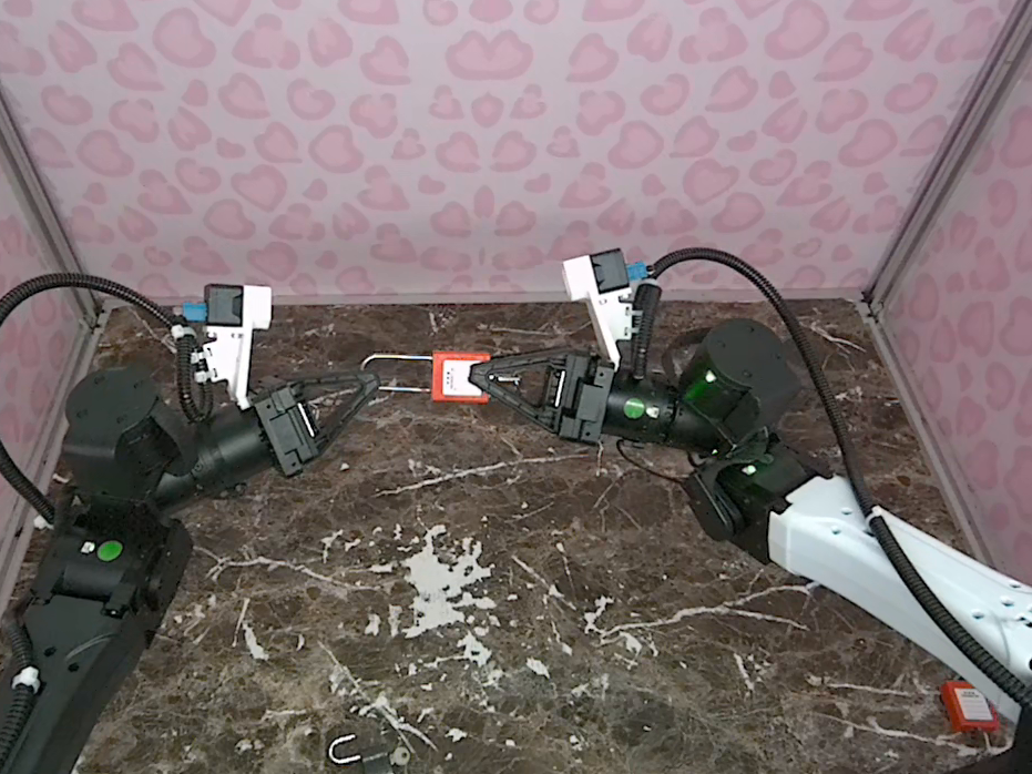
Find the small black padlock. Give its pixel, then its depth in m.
(377, 767), 0.810 m
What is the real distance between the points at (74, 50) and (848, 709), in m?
1.116
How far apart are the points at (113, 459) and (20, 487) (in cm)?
8.7
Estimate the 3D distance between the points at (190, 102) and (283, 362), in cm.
35.8
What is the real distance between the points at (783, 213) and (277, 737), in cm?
92.8
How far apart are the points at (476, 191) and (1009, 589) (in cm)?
79.5
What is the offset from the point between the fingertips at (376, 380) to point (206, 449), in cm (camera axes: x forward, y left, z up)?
-6.4, 11.6, -4.8
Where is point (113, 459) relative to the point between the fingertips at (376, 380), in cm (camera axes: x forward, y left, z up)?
-15.2, 14.8, -4.6
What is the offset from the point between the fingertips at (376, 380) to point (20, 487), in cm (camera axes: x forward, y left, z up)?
-11.5, 22.3, -6.8
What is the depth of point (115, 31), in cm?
94.8
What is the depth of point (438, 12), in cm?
94.6
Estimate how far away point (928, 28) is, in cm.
95.8
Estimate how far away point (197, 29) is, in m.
0.959
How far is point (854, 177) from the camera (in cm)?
111.4
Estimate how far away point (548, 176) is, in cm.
111.3
